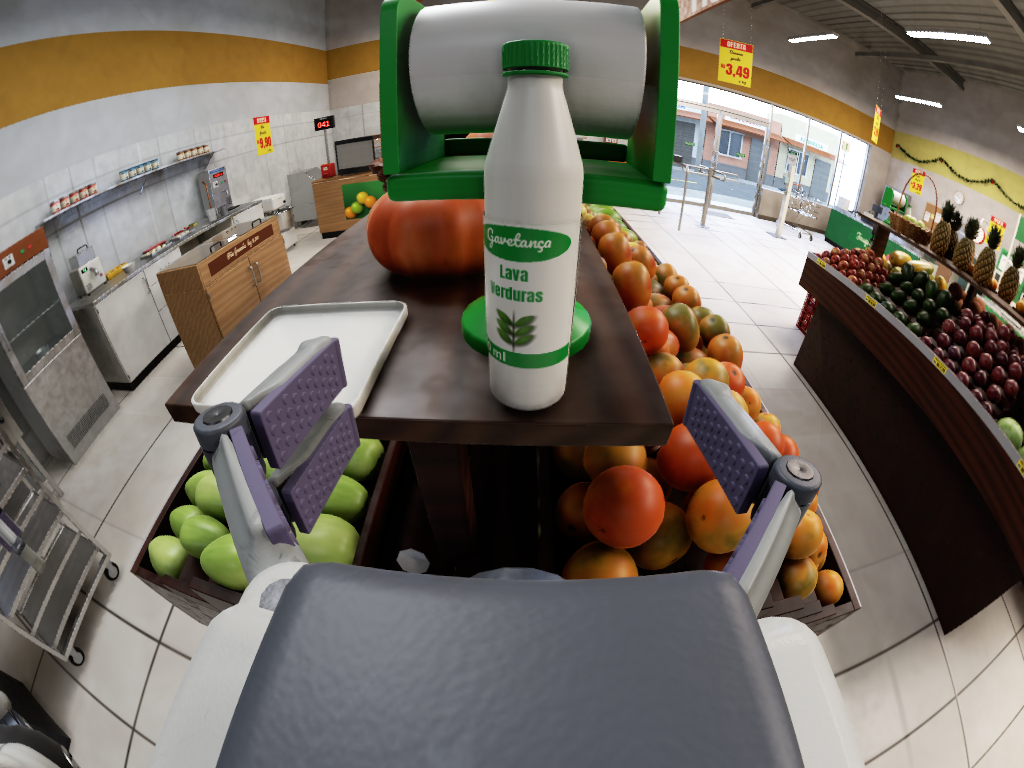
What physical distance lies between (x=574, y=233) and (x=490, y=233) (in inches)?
1.70

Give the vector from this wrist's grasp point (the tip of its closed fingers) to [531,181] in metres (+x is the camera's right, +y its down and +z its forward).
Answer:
(0.007, -0.099, 0.034)

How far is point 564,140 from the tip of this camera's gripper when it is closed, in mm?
125

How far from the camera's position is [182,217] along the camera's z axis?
10.004ft

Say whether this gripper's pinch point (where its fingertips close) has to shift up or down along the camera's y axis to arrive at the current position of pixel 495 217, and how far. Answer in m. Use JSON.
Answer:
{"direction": "up", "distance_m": 0.088}

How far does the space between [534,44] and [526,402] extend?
0.203 m

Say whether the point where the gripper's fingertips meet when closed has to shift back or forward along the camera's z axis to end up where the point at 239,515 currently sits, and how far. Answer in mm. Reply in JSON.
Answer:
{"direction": "back", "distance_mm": 77}

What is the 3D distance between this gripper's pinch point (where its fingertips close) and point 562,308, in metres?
0.097

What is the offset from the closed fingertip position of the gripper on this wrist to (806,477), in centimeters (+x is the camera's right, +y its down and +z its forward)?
(7.2, 1.9, -5.5)

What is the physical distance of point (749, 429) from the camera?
0.098 metres

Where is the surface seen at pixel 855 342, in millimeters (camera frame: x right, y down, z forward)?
(2168, -262, 1818)

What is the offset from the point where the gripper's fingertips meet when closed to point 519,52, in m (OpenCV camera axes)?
(0.001, -0.156, 0.003)

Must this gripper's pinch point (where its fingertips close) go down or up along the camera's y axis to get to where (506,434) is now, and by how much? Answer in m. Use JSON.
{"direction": "down", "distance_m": 0.028}

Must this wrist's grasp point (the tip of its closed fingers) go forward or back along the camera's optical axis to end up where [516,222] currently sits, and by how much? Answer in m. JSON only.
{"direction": "forward", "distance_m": 0.048}

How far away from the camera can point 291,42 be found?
3986 mm

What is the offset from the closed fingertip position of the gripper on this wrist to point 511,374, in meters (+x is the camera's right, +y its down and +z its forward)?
(-0.003, -0.010, 0.106)

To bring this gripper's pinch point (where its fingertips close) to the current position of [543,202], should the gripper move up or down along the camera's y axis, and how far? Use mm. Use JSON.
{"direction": "up", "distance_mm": 91}

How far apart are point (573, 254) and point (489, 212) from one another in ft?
0.161

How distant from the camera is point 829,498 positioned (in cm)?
155.7

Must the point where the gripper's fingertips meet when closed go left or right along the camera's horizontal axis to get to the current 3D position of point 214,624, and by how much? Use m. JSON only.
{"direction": "left", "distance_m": 0.039}
